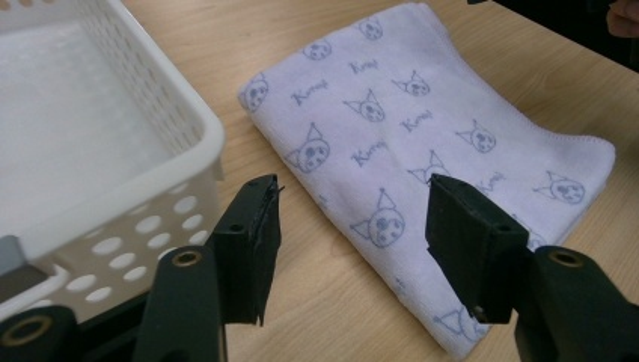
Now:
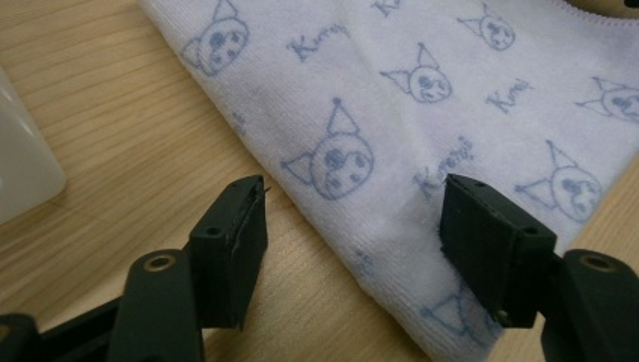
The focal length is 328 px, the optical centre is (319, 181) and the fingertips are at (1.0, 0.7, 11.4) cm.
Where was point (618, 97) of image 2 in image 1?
[561, 185]
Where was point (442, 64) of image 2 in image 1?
[445, 163]
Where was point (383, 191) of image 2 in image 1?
[411, 242]
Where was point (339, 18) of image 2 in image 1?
[381, 137]
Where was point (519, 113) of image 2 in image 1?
[495, 196]
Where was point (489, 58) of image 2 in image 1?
[477, 158]
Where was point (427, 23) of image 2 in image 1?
[435, 136]
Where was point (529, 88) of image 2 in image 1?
[503, 178]
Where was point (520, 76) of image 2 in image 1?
[498, 170]
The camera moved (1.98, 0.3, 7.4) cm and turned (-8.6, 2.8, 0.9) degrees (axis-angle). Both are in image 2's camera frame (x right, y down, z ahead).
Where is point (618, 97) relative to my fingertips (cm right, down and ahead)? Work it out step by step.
In image 1: (561, 185)
Lens distortion: small
Without the rotation = (561, 185) rotated by (8.6, -2.8, -0.9) degrees = (539, 133)
Shift in x = 539 - 618 = -79 px
Pixels from centre = 539 - 319 = 220 px
Depth = (focal length * move right - pixels from centre * move ahead) / shift = (328 * 1.98 - 220 * 7.4) / (-79) = (649.44 - 1628) / (-79) = -978.56 / (-79) = 12.4 cm
Right of the camera = (x - centre x) * depth / focal length = (618 - 319) * 12.4 / 328 = 11.3 cm
Down from the camera = (y - centre y) * depth / focal length = (97 - 181) * 12.4 / 328 = -3.2 cm
From the fingertips = (right, down, depth) - fingertips = (11.3, -3.2, 12.4) - (1.0, 0.7, 11.4) = (10.3, -3.9, 1.0) cm
Would the fingertips close on that exact spot? no
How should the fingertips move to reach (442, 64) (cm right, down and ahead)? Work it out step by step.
In image 1: (445, 163)
Lens distortion: small
Without the rotation = (445, 163) rotated by (8.6, -2.8, -0.9) degrees = (429, 112)
Shift in y = 112 - 64 = 48 px
Pixels from centre = 112 - 181 = -69 px
Depth = (focal length * move down - pixels from centre * move ahead) / shift = (328 * 0.3 - (-69) * 7.4) / 48 = (98.4 - (-510.6)) / 48 = 609 / 48 = 12.7 cm
Right of the camera = (x - centre x) * depth / focal length = (442 - 319) * 12.7 / 328 = 4.8 cm
Down from the camera = (y - centre y) * depth / focal length = (64 - 181) * 12.7 / 328 = -4.5 cm
From the fingertips = (right, down, depth) - fingertips = (4.8, -4.5, 12.7) - (1.0, 0.7, 11.4) = (3.8, -5.2, 1.3) cm
Would the fingertips close on that exact spot? no
